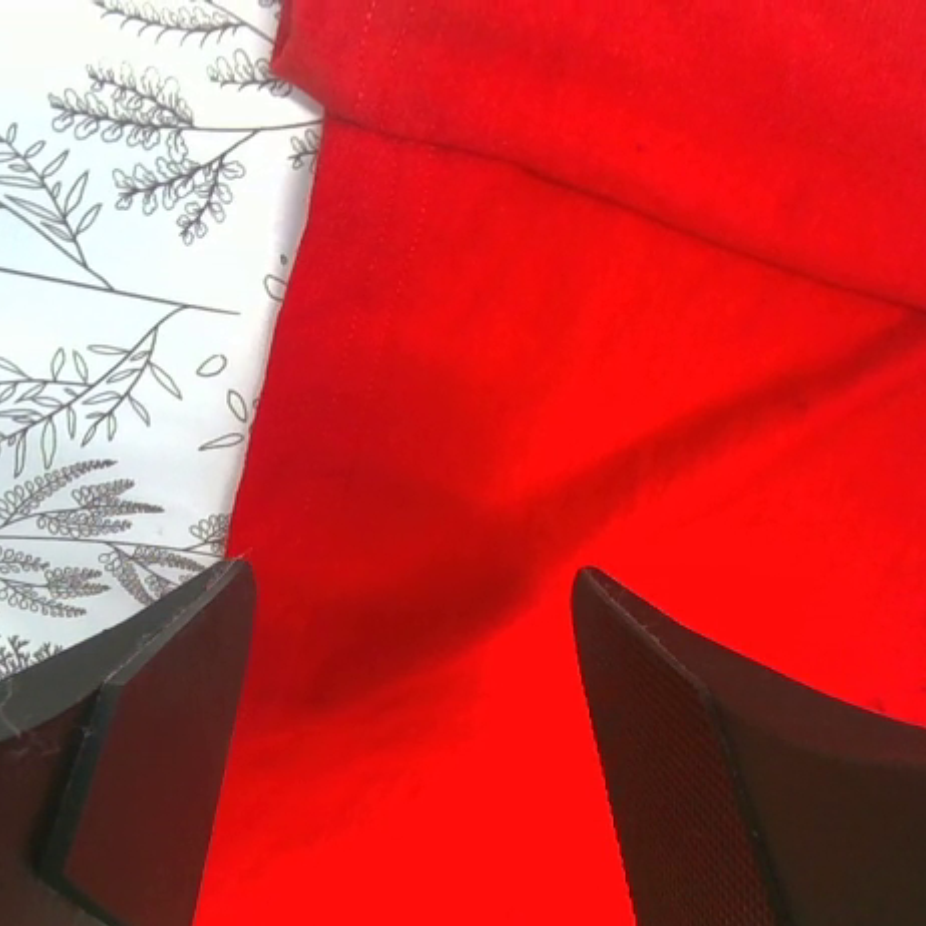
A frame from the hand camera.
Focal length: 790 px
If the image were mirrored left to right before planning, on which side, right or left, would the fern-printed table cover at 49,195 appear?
Right
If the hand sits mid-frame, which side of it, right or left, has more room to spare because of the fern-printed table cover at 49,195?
Right
